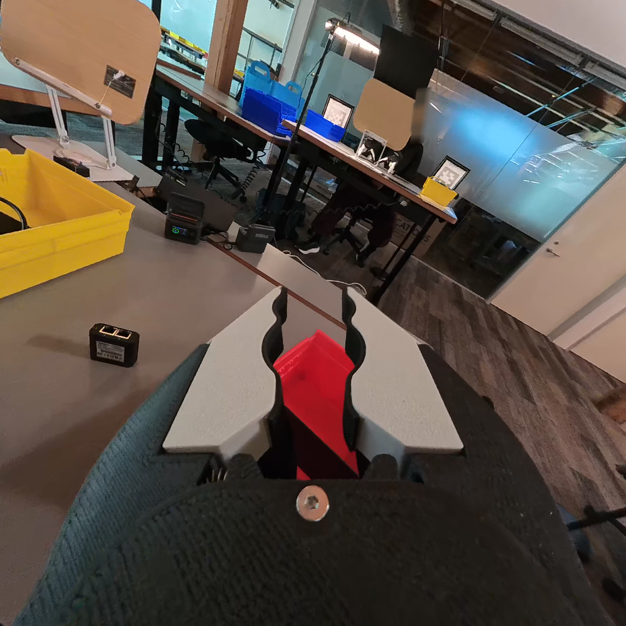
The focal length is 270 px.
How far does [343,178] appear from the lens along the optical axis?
5.680 feet

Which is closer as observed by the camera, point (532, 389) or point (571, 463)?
point (571, 463)

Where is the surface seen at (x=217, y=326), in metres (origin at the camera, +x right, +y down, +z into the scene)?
(-0.177, 0.026, 0.507)

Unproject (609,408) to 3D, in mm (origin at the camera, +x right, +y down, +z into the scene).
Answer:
(2801, 904, 2564)

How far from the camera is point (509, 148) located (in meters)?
3.047

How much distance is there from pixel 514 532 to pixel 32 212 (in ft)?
2.537

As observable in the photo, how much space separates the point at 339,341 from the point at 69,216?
23.44 inches

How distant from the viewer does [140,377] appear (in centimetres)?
37.9

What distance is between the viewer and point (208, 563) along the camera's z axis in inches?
1.70

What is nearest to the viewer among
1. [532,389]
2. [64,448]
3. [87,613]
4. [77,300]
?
[87,613]

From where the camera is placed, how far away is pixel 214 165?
259.5cm

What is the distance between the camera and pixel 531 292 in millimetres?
3579

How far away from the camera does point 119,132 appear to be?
2727mm

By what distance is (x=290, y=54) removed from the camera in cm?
333.3

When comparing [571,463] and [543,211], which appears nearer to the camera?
[571,463]

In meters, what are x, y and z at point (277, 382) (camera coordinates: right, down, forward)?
(-0.011, 0.020, 0.080)

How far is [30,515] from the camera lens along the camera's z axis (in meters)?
0.246

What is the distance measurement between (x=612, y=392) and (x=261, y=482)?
392.9cm

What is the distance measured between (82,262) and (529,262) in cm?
433.6

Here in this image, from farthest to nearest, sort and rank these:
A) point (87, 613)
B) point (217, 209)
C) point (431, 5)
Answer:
1. point (431, 5)
2. point (217, 209)
3. point (87, 613)

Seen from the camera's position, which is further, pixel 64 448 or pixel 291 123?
pixel 291 123

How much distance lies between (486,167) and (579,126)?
2.754 feet

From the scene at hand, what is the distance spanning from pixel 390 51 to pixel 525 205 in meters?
2.894
